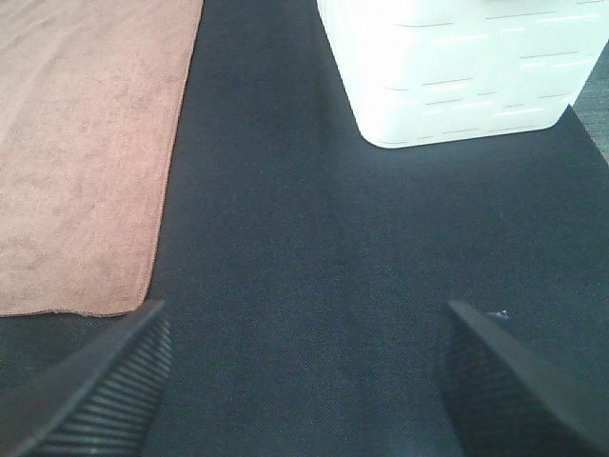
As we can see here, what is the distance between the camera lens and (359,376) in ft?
1.073

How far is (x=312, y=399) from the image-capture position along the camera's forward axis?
0.320 m

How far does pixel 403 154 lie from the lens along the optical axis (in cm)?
44.7

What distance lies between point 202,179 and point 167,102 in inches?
4.87

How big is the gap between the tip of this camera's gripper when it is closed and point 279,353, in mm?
232

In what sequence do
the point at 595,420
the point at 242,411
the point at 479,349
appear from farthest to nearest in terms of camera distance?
the point at 242,411 → the point at 479,349 → the point at 595,420

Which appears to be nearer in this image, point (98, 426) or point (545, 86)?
point (98, 426)

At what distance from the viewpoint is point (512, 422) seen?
0.090 m

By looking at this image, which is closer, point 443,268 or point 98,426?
point 98,426

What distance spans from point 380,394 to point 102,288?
0.230 m

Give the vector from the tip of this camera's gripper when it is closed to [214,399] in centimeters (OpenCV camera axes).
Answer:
(-6.1, 9.6, 20.5)

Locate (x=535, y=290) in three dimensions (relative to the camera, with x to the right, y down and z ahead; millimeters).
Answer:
(172, 59, 359)

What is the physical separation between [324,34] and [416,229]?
0.294 meters

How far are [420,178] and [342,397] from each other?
205mm

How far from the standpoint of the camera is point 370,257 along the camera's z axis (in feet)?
1.255

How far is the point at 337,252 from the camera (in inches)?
15.27

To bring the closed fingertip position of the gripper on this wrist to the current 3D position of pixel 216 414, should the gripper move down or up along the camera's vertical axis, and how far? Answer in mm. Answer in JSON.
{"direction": "down", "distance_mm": 104}

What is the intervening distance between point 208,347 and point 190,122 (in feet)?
0.805

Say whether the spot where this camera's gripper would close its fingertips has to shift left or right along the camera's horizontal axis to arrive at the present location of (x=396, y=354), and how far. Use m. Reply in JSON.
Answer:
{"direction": "right", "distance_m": 0.064}

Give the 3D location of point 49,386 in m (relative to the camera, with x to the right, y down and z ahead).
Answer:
(-0.043, 0.029, 0.081)

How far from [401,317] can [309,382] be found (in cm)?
8.2

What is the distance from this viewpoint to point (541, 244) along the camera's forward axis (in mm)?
382

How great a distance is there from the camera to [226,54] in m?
0.559

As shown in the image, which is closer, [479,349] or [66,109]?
[479,349]

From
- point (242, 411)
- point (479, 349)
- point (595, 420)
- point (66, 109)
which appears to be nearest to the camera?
point (595, 420)

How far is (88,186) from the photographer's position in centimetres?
45.2

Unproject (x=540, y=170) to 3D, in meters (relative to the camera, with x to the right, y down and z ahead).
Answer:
(0.209, -0.037, 0.427)
